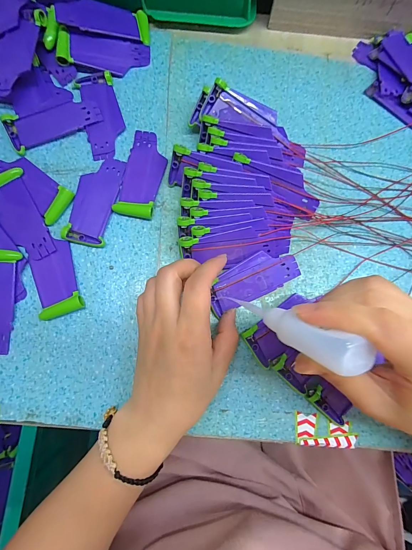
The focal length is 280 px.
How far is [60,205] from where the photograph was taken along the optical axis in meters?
0.261

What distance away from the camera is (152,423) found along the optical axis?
7.50 inches

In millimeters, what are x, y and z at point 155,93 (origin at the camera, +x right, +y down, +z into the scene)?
(-52, -186, 289)

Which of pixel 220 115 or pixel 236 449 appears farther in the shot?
pixel 236 449

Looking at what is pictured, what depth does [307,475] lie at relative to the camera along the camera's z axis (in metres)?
0.361

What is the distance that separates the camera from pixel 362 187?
0.280m

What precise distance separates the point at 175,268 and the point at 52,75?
247 mm

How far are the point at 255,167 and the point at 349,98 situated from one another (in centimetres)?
15.0

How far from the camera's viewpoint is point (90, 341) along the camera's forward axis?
24.7 cm

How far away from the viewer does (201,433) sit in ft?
0.774

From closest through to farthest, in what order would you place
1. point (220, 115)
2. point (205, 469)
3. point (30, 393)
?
1. point (30, 393)
2. point (220, 115)
3. point (205, 469)

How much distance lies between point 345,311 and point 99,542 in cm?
24.5

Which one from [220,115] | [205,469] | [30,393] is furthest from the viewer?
[205,469]

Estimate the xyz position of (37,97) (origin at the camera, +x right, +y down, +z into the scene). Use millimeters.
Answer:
(-166, -175, 277)

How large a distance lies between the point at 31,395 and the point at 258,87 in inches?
14.45

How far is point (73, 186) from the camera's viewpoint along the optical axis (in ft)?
0.873

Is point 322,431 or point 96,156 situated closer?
point 322,431

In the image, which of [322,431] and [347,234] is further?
[347,234]

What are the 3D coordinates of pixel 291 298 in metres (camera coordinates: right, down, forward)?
(0.078, 0.021, 0.256)

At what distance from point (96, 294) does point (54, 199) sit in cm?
9.7

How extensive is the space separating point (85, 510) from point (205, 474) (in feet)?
0.694

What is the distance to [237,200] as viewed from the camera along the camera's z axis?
24.7 centimetres

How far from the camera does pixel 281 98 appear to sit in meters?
0.294
